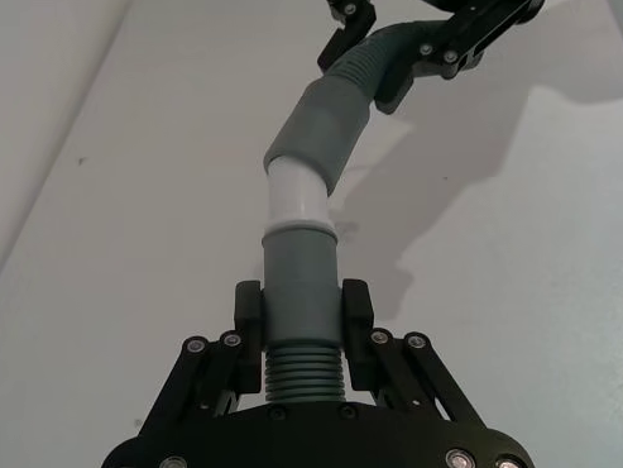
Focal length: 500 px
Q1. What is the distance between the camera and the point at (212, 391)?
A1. Roughly 13.6 centimetres from the viewpoint.

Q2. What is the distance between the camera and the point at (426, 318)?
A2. Roughly 32.4 centimetres from the viewpoint.

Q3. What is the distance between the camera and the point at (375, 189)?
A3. Roughly 40.6 centimetres from the viewpoint.

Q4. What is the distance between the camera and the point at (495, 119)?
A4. Roughly 43.0 centimetres from the viewpoint.

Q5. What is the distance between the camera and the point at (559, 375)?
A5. Roughly 28.9 centimetres from the viewpoint.

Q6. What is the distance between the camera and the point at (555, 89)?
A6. Roughly 43.9 centimetres from the viewpoint.

